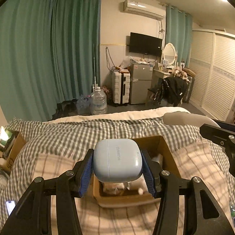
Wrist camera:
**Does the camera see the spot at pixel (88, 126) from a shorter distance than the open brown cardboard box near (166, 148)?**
nope

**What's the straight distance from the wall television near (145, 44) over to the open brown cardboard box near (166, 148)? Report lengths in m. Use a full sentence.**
The Euclidean distance from the wall television near (145, 44) to the open brown cardboard box near (166, 148) measures 2.22 m.

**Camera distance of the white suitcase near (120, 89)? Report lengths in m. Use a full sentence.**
The camera is separated from the white suitcase near (120, 89) by 1.88 m.

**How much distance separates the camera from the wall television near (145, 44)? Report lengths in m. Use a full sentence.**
The image puts the wall television near (145, 44) at a depth of 1.84 m.

